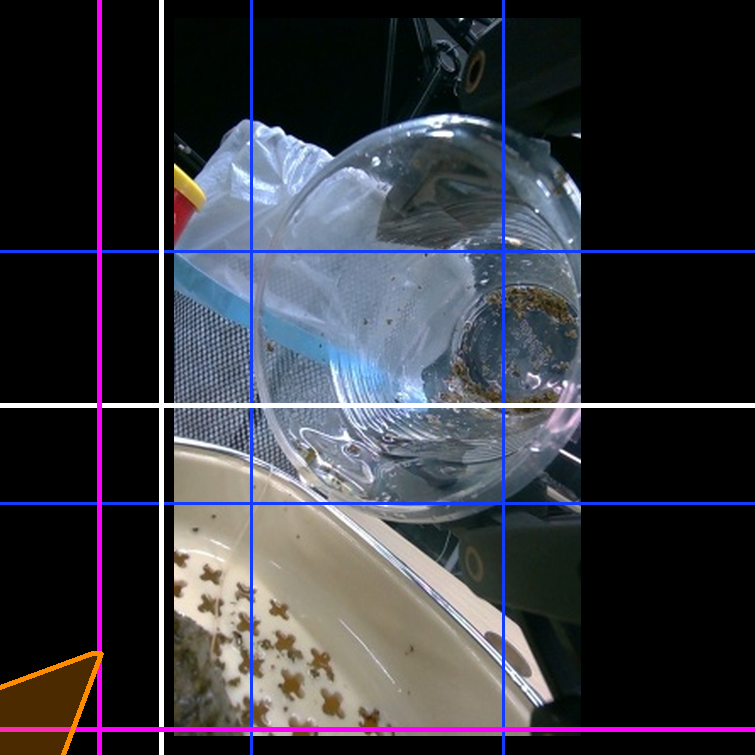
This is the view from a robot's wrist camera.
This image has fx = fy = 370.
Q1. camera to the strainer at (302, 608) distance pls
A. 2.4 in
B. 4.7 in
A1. B.

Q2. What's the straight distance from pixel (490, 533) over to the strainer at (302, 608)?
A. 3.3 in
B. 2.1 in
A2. A.

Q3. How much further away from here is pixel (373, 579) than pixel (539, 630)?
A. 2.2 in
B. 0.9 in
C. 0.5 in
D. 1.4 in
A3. A.

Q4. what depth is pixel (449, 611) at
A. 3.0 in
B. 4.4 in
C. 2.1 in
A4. B.

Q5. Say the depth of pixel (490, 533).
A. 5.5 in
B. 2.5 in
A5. B.

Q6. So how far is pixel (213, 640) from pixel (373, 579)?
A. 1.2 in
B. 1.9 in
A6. B.

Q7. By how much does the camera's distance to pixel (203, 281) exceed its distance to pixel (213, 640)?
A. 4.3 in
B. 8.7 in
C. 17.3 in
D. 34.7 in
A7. A.

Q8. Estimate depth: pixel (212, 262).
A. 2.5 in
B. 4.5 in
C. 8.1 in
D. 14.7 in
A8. C.

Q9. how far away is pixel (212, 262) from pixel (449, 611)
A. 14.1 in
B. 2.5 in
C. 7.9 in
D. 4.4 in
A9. C.

